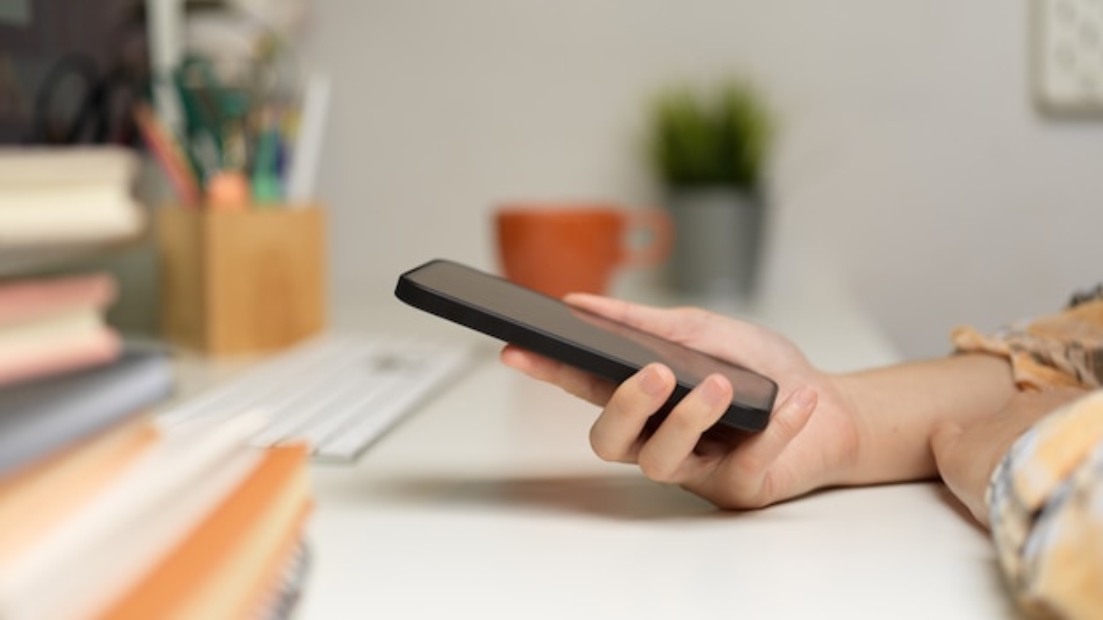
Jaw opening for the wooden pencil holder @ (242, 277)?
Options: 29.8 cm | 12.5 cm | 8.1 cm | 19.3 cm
8.1 cm

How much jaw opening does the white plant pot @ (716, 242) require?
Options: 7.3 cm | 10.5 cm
7.3 cm

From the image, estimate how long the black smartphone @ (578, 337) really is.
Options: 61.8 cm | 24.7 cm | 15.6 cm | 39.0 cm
15.6 cm

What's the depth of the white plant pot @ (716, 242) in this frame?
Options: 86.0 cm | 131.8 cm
131.8 cm

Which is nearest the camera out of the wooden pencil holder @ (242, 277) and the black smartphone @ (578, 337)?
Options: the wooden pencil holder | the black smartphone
the black smartphone

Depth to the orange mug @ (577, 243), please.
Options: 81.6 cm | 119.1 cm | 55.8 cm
119.1 cm

